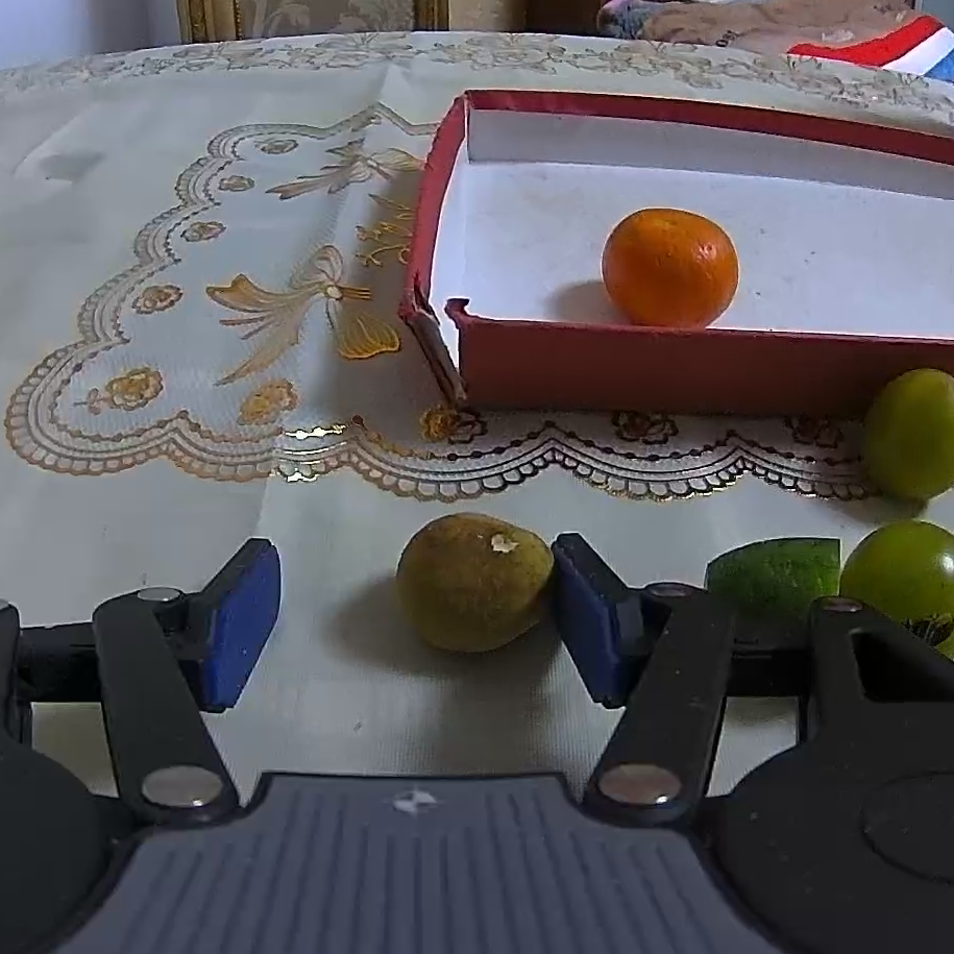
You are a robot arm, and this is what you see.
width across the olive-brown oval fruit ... 2.8 centimeters
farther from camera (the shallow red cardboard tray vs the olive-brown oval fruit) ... the shallow red cardboard tray
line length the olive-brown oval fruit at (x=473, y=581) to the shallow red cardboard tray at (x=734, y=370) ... 9.8 centimeters
